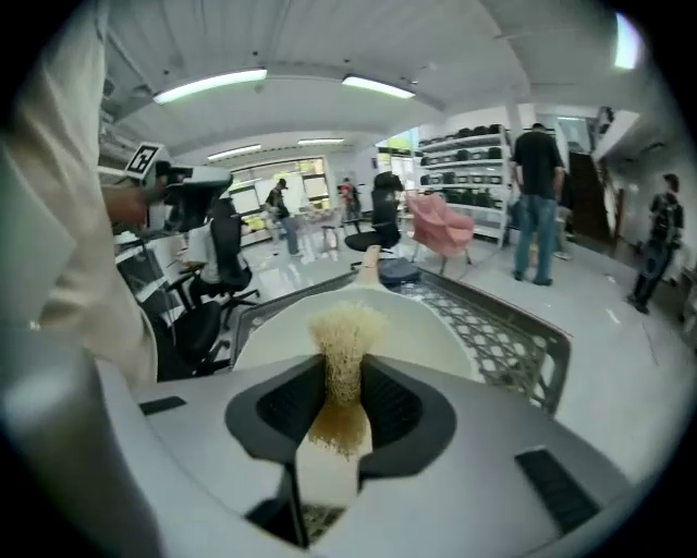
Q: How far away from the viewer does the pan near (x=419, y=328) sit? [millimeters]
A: approx. 240 mm
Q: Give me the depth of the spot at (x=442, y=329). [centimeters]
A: approx. 20.7 cm
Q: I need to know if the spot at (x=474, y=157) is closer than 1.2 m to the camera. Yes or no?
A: no
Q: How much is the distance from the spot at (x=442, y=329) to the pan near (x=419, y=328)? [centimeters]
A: approx. 4.0 cm
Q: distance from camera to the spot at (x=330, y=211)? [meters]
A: approx. 2.647 m
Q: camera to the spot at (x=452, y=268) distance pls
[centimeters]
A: approx. 183.9 cm
